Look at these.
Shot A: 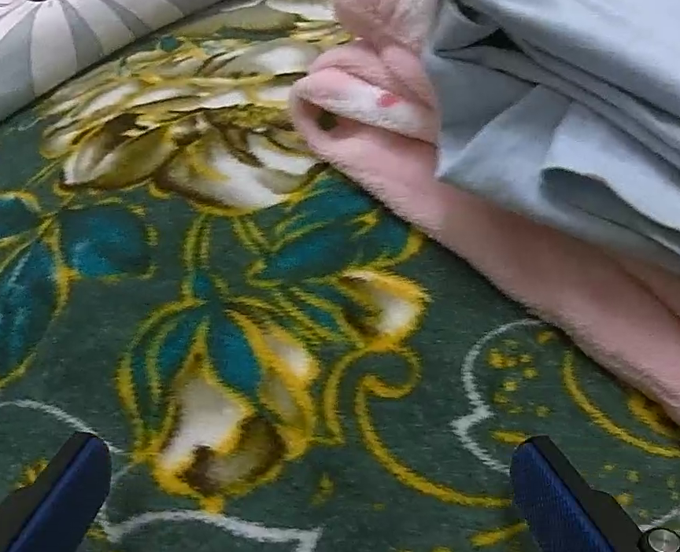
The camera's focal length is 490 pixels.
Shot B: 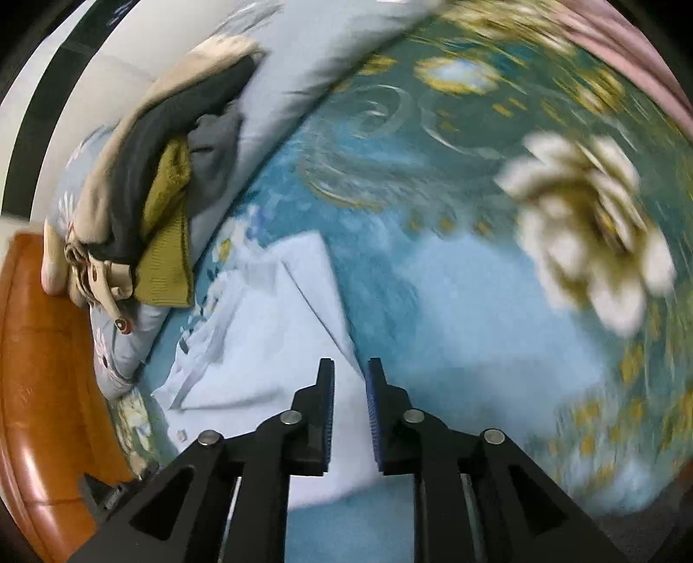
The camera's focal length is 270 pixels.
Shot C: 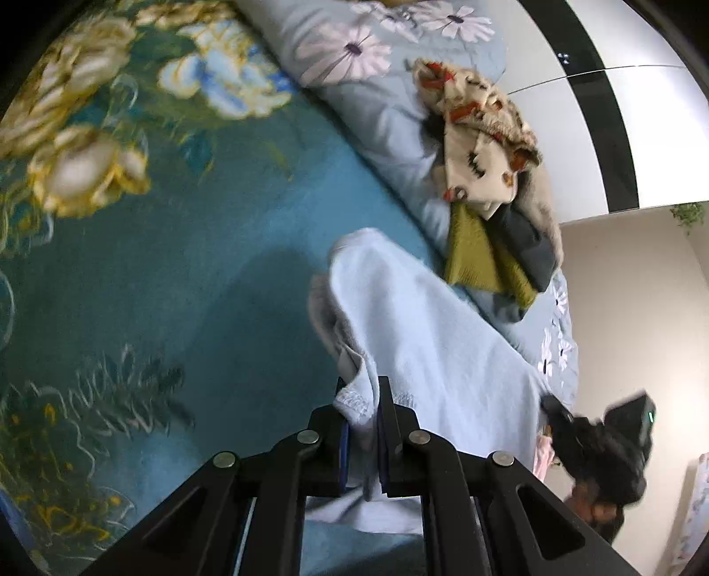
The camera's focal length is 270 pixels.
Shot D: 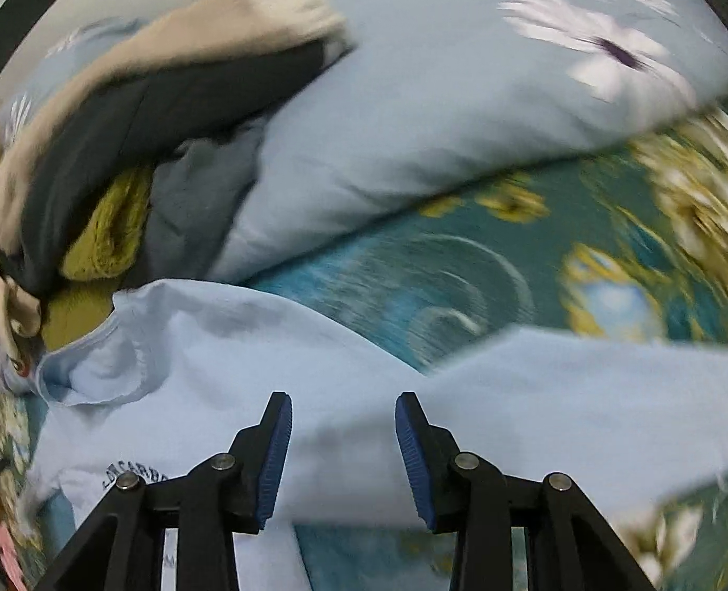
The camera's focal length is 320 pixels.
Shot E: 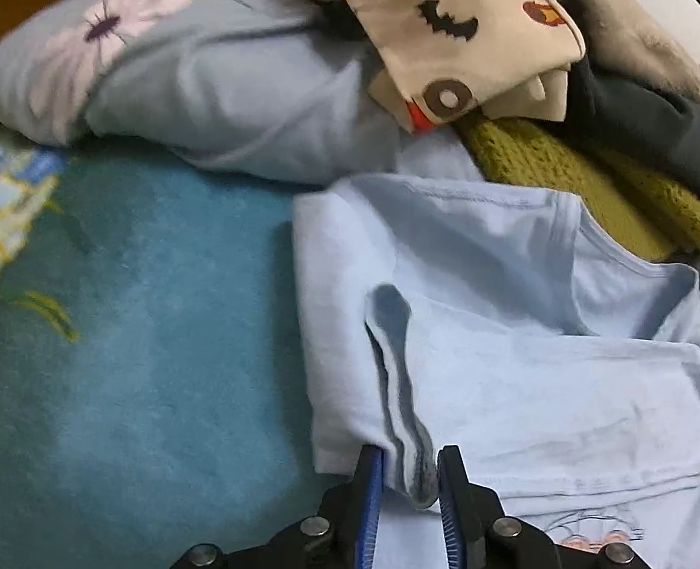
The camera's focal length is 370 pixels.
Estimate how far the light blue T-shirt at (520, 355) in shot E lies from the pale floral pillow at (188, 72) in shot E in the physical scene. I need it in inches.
10 inches
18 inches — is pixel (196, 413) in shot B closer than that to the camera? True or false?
True
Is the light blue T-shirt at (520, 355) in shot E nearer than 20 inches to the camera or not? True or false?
True
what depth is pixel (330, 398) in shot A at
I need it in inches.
6 inches
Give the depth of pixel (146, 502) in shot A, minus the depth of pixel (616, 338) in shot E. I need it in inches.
-3 inches
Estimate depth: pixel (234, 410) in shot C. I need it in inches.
8 inches
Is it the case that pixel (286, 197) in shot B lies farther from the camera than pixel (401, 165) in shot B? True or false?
True
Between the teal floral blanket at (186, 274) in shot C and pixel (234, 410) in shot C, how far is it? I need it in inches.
5 inches
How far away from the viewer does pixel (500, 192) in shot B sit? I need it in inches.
6 inches
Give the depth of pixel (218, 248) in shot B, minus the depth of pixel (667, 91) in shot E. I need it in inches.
5 inches
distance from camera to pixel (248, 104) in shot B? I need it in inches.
10 inches
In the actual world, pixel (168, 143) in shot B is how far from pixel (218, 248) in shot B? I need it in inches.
6 inches
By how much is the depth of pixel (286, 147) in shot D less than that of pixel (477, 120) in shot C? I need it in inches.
3 inches
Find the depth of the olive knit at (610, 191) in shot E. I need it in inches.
8 inches
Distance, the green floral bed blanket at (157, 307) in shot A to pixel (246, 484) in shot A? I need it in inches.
3 inches
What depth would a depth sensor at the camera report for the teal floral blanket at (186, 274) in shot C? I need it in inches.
7 inches
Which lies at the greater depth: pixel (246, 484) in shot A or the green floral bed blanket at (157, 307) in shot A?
The green floral bed blanket at (157, 307) in shot A
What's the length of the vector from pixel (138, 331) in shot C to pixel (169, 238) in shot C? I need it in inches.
3 inches
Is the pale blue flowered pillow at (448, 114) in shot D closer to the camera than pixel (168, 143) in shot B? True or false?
True
